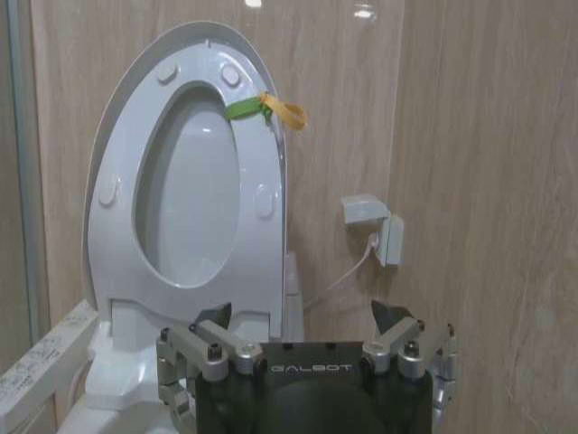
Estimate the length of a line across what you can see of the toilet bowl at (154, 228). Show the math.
True span: about 38.0 cm
Edge pixels: (84, 221), (285, 243)
Span in pixels = sqrt((285 - 84)^2 + (243 - 221)^2) = 202 px
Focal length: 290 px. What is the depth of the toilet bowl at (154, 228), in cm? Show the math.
Depth = focal length * true span / span in pixels = 290 * 38.0 / 202 = 54.6 cm
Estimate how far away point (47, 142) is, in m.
0.887
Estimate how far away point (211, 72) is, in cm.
58.6
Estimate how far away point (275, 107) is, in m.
0.553
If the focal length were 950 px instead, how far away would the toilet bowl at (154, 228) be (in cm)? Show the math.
Depth = focal length * true span / span in pixels = 950 * 38.0 / 202 = 178.7 cm
